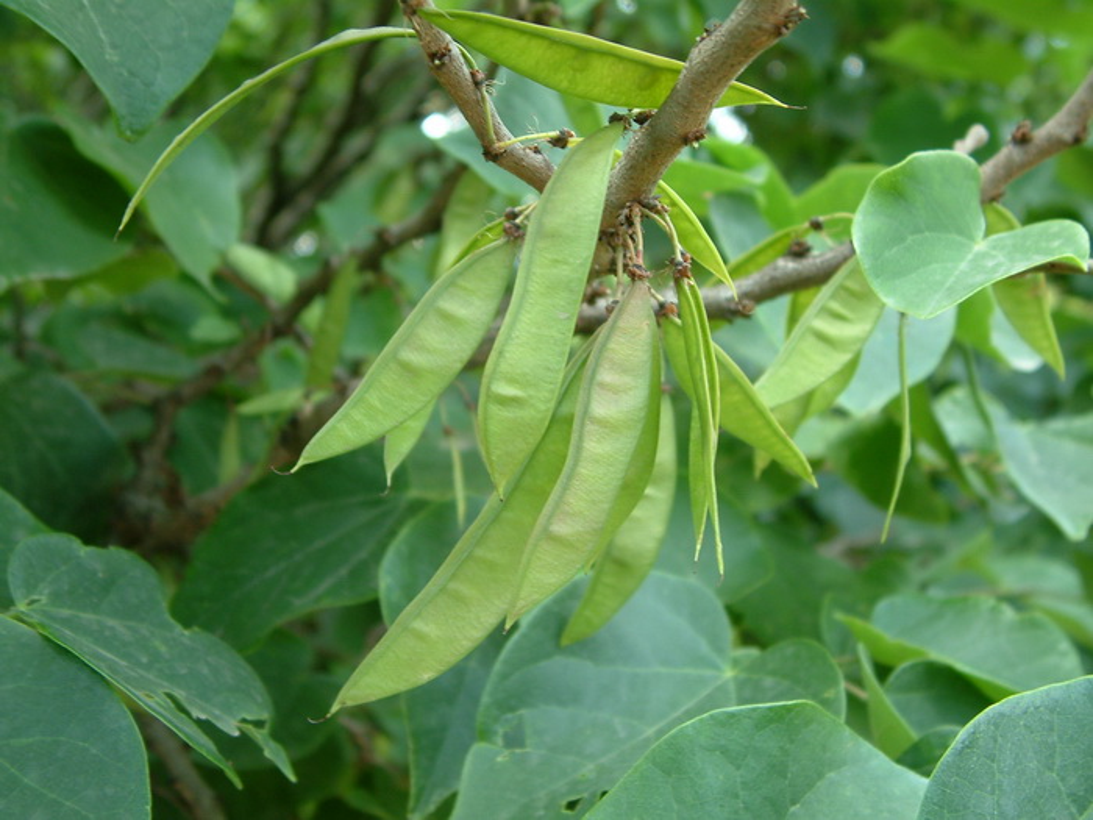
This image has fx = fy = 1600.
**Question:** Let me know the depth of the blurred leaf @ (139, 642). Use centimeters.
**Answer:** 36.9

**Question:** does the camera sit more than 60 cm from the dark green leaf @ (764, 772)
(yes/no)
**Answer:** No.

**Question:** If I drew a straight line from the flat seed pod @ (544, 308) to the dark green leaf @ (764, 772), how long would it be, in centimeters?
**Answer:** 10.9

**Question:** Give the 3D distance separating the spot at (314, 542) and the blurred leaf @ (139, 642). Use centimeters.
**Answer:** 10.4

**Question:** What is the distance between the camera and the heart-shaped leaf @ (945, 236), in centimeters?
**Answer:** 35.9

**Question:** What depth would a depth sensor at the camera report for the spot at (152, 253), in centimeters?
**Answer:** 54.5

